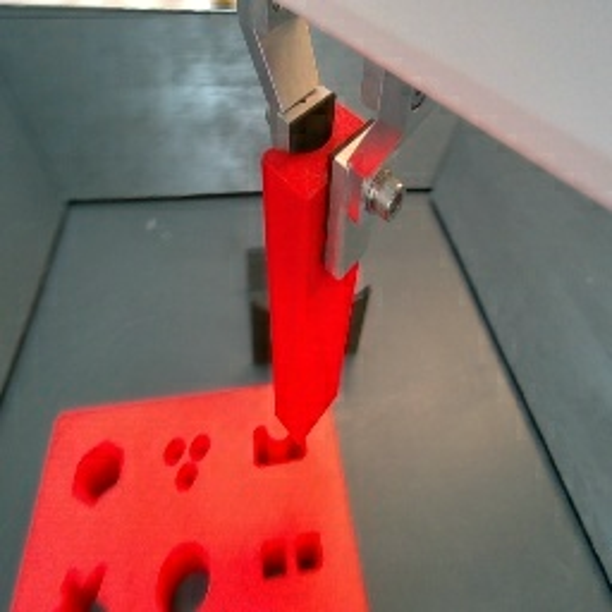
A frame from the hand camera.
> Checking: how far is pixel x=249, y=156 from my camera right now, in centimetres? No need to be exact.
55 cm
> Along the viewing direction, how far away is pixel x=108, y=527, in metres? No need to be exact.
0.27 m
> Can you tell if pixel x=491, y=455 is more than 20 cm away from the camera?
yep
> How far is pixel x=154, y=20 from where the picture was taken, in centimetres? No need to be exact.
49 cm
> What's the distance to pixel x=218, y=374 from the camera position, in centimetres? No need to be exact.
40 cm
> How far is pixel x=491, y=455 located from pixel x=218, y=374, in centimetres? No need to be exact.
28 cm
